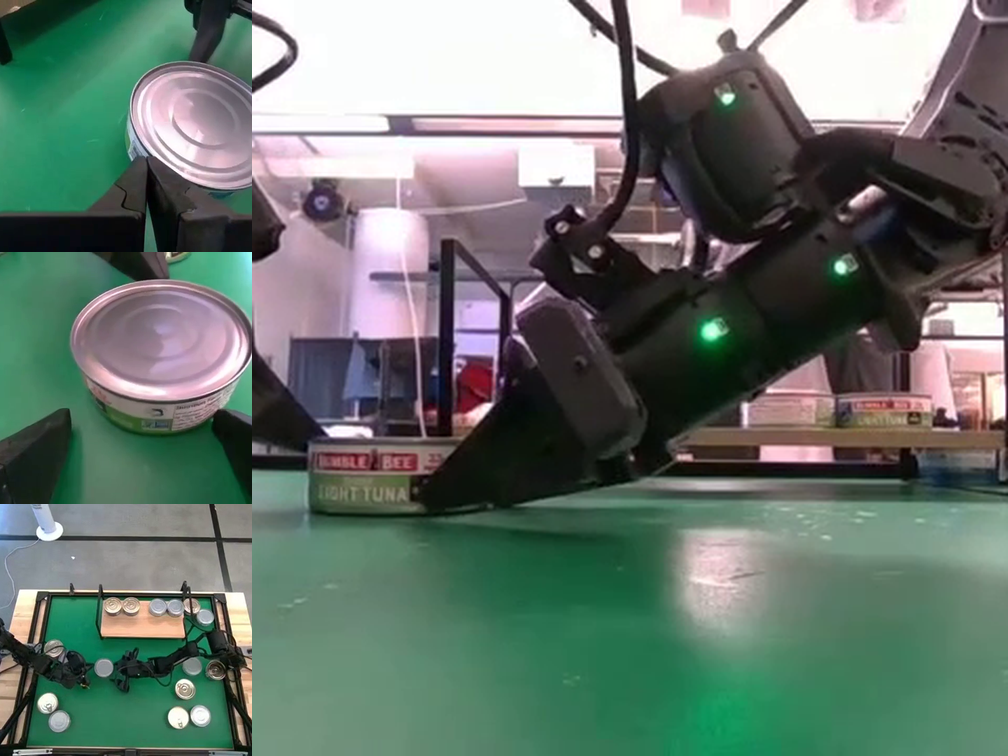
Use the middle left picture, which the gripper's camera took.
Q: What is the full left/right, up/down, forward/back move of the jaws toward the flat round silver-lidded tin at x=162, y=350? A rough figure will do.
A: 1 cm right; 3 cm up; 0 cm back.
